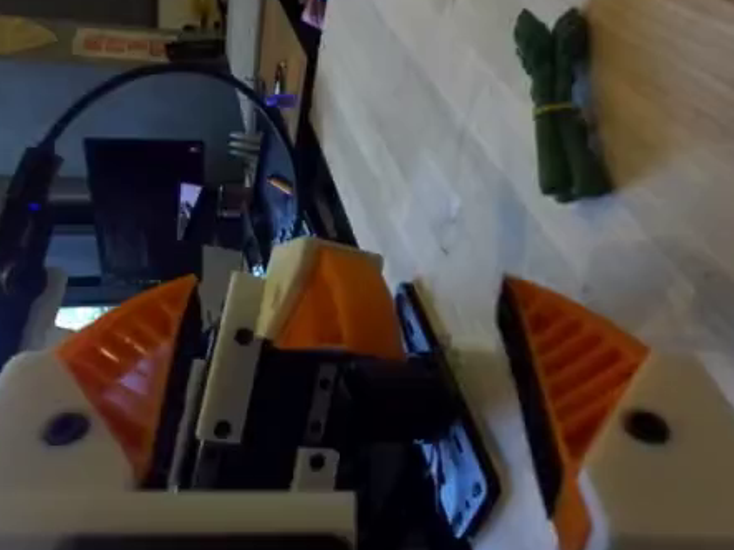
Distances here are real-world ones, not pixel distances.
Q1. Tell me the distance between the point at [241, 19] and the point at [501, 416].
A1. Best guess: 2.270 m.

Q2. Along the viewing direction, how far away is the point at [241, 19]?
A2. 2.305 m.

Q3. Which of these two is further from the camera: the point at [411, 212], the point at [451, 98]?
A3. Looks like the point at [411, 212].

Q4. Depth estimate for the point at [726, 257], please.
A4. About 0.236 m.

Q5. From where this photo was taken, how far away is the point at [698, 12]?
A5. About 0.245 m.

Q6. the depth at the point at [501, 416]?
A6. The point at [501, 416] sits about 0.392 m away.

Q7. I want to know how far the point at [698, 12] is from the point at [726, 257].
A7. Around 0.099 m, point to point.

